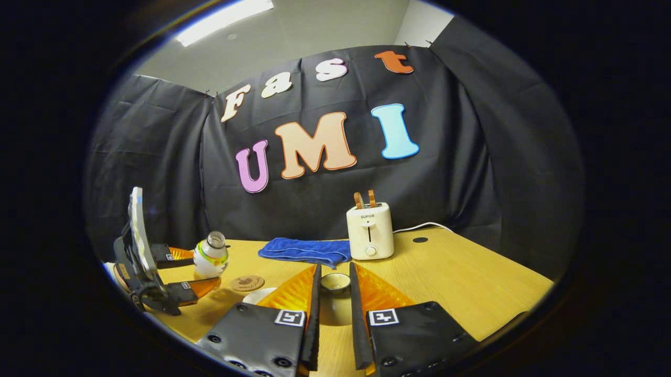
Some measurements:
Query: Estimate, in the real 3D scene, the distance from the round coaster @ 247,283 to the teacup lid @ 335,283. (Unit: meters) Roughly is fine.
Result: 0.34
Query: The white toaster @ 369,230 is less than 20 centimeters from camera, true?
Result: no
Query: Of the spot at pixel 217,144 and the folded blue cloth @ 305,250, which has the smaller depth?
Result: folded blue cloth @ 305,250
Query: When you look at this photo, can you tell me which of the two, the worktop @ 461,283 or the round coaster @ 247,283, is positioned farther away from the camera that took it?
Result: round coaster
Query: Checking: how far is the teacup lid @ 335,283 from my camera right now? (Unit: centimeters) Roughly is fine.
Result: 12
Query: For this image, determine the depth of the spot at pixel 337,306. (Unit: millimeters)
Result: 93
